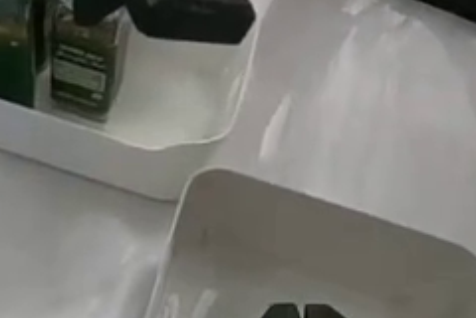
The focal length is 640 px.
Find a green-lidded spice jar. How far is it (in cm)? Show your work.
Location: (90, 48)
Edges: (51, 50), (124, 62)
Span in pixels = sqrt((124 - 51)**2 + (62 - 50)**2) = 74 px
Physical span ~ 4.5 cm
Distance from the camera = focal length * physical span / span in pixels = 640 * 4.5 / 74 = 38.9 cm
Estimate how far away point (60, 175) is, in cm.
43.5
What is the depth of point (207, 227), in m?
0.411
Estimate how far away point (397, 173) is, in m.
0.521
